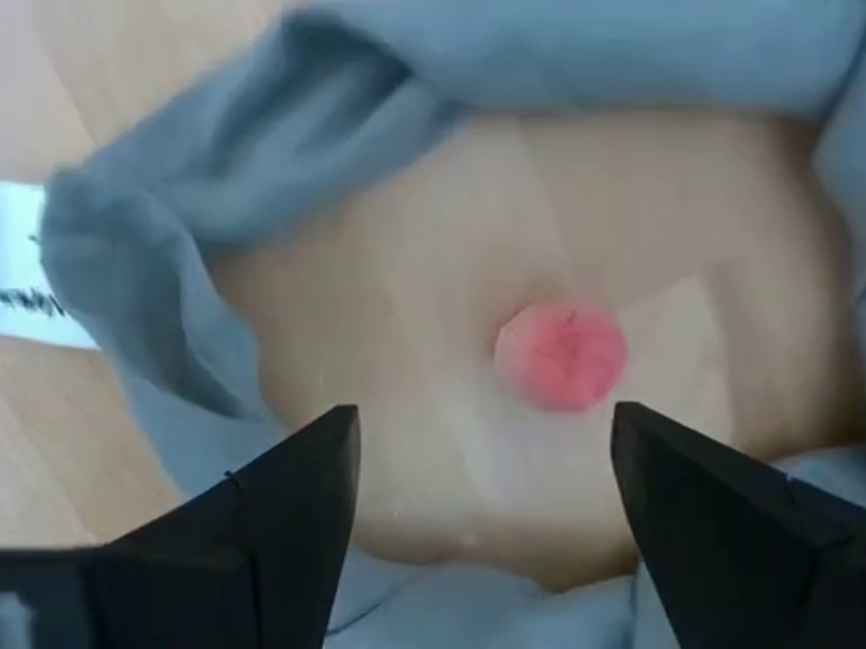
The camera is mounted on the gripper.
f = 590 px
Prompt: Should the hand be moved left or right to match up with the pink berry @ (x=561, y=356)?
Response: right

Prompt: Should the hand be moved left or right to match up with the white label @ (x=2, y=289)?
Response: left

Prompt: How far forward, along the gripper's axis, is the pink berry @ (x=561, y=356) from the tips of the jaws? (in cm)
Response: 3.3 centimetres

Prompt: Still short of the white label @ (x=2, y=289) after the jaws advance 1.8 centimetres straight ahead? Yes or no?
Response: yes

